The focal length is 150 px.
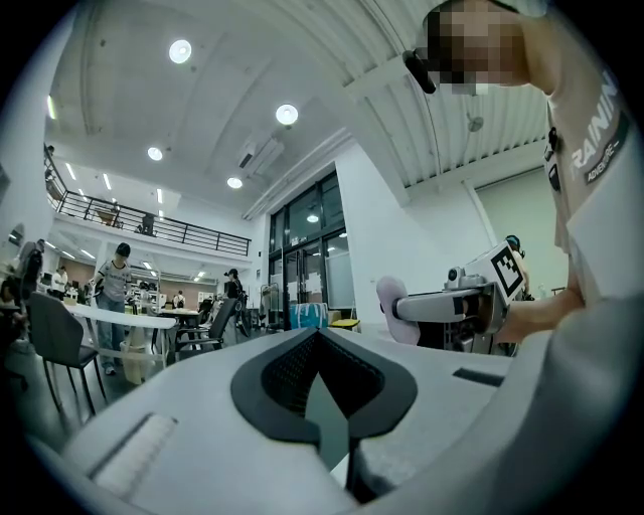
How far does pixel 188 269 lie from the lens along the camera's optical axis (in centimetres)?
531.8

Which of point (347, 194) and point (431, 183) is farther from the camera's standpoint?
point (347, 194)

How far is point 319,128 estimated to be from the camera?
371.2cm

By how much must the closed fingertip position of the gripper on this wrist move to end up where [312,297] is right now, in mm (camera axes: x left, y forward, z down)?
(222, 3842, 1073)

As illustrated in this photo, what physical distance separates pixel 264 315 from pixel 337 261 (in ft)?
10.662

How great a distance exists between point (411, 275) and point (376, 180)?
2007 mm

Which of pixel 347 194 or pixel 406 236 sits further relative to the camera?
pixel 347 194

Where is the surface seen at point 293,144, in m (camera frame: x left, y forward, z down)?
(0.869, 4.208, -3.557)

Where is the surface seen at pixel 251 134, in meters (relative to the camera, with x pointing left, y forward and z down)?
(2.022, 3.515, -3.530)

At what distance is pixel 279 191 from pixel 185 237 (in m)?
3.863

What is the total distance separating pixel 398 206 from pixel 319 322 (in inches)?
94.18

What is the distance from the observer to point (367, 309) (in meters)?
2.555

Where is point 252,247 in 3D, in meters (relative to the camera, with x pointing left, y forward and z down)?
(2.947, 6.223, -0.306)

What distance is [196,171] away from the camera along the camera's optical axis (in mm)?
4408

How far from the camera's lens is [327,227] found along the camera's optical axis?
390.6 centimetres

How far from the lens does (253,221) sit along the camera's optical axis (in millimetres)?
6675

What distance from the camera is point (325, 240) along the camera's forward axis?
158.23 inches

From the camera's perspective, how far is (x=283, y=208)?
18.625ft

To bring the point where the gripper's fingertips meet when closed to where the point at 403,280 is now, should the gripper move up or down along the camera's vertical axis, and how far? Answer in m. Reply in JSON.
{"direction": "down", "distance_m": 0.356}

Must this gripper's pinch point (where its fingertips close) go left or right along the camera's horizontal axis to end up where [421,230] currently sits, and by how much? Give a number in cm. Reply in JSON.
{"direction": "right", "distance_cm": 163.1}

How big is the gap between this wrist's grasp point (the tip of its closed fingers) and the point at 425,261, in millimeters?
2571

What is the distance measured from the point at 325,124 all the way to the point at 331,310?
16.753 ft

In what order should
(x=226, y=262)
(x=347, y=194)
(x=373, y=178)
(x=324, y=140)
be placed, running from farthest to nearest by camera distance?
1. (x=226, y=262)
2. (x=324, y=140)
3. (x=347, y=194)
4. (x=373, y=178)

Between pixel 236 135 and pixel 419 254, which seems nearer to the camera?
pixel 419 254

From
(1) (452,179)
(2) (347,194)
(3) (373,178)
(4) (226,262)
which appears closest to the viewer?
(1) (452,179)

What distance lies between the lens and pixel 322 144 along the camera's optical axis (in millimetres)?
3755

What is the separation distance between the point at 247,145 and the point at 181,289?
284.58 inches
